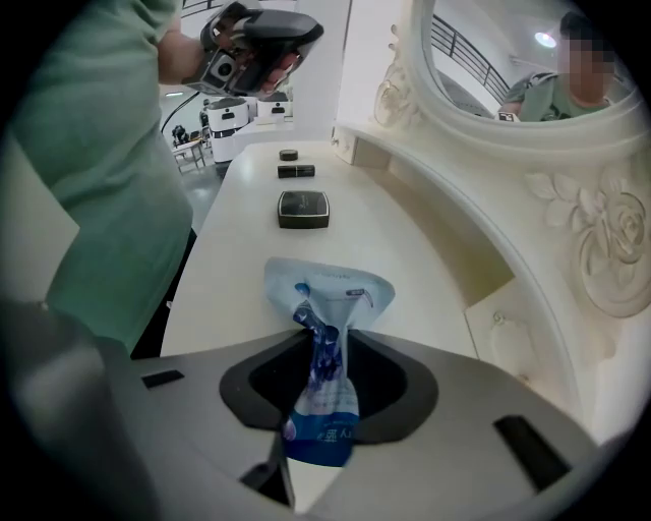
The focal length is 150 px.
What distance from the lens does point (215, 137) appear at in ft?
4.853

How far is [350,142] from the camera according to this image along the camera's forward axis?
33.0 cm

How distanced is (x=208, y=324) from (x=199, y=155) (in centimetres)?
392.4

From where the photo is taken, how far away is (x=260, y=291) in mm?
132

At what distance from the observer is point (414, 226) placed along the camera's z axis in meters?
0.222

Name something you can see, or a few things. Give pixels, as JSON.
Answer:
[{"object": "blue sachet", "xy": [328, 305]}]

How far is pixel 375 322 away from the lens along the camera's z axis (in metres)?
0.124

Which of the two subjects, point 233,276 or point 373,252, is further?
point 373,252

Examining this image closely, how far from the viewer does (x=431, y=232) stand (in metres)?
0.219

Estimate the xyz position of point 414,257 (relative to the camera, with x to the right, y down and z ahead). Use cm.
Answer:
(10.9, 0.3, 17.9)

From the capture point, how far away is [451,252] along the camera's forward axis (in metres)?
0.194

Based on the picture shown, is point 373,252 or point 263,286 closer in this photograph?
point 263,286

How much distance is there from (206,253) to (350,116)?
84.1 centimetres

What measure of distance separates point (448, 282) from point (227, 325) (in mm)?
239

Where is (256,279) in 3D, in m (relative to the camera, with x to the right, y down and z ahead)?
(-0.069, 0.023, 0.139)

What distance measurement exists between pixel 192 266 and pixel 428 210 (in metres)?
0.385

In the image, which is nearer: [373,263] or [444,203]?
[373,263]

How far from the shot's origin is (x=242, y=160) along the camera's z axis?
1.153 feet
